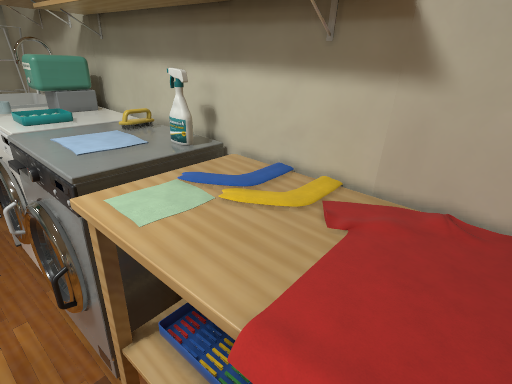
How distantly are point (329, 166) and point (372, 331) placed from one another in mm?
596

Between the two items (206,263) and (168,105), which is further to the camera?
(168,105)

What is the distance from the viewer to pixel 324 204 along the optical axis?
0.771 meters

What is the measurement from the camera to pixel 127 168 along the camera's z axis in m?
0.902

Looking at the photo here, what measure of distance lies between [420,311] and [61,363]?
1.377 meters

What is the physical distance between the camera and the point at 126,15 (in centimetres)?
139.5

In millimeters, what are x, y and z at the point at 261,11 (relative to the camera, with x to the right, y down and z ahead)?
(17, -573, 933)

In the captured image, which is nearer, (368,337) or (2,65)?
(368,337)

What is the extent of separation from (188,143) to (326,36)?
59.3cm

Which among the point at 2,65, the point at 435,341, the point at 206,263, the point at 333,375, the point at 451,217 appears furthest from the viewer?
the point at 2,65

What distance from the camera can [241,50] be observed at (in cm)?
102.6

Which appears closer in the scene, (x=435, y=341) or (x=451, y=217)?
(x=435, y=341)

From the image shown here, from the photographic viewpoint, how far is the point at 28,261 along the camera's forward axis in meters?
1.748

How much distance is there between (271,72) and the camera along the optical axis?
0.974 meters

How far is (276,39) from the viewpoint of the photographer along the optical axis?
92.8cm

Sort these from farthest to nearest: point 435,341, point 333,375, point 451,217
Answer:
point 451,217 > point 435,341 > point 333,375

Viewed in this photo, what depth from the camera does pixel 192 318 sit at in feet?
3.467

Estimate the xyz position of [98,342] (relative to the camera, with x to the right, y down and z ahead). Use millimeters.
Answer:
(-612, 584, 1142)

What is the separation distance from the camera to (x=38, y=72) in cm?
143.0

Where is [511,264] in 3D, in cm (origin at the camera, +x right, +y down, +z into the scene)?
(50.0, 14.2, 57.5)

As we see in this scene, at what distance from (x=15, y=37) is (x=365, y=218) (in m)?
3.195

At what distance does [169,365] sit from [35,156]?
0.784 meters

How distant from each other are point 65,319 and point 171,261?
1226 mm
